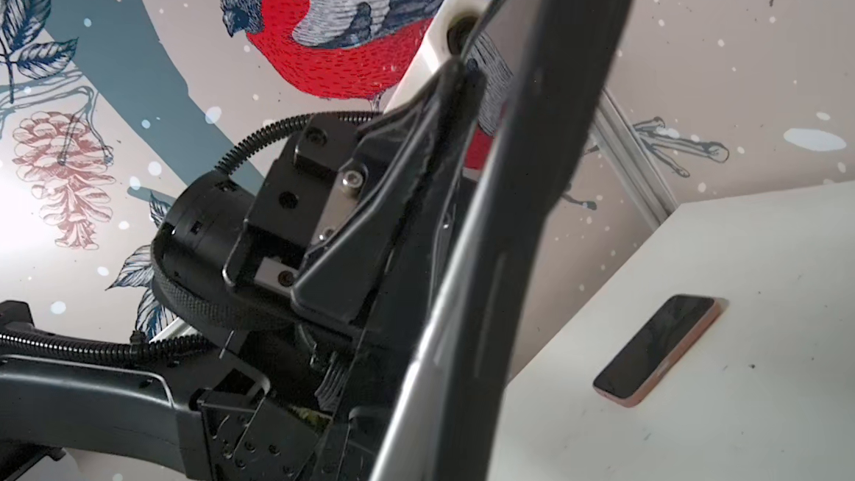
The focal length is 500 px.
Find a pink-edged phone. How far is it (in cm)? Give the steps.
Position in the image: (675, 326)
Edge pixels: (610, 398), (703, 296)
Apparent span = √((703 - 610)² + (398 - 296)²) = 138 px
Actual span ≈ 15.0 cm
Distance = focal length · actual span / apparent span = 500 · 15.0 / 138 = 54.3 cm
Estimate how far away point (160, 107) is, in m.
0.67
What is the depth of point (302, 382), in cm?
26.9
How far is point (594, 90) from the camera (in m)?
0.06
